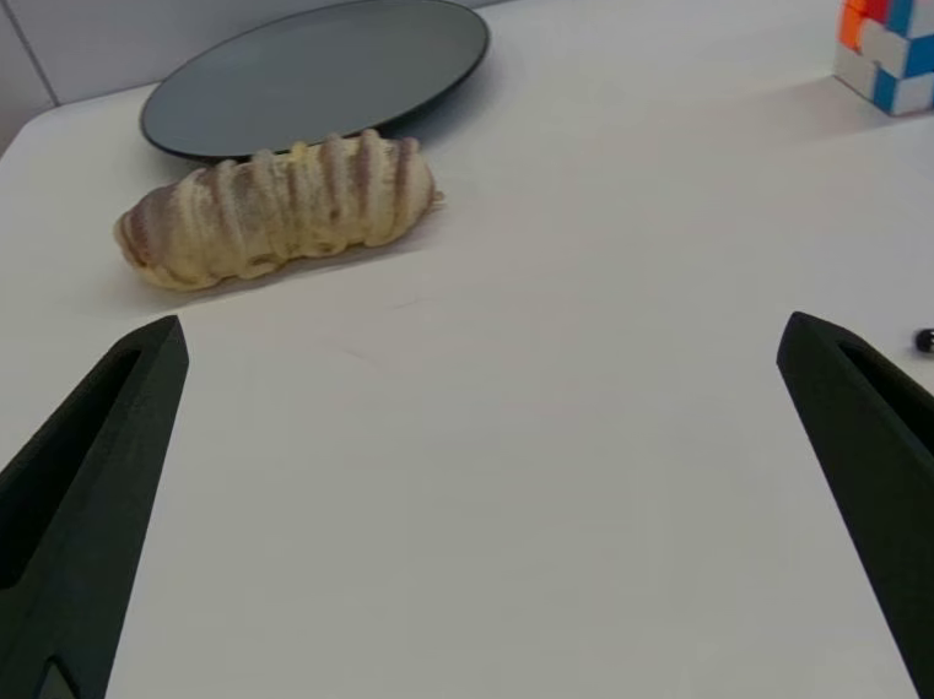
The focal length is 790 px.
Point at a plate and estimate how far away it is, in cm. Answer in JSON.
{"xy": [343, 65], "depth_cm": 52.9}
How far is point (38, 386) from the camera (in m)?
0.35
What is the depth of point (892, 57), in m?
0.36
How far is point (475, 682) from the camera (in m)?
0.21
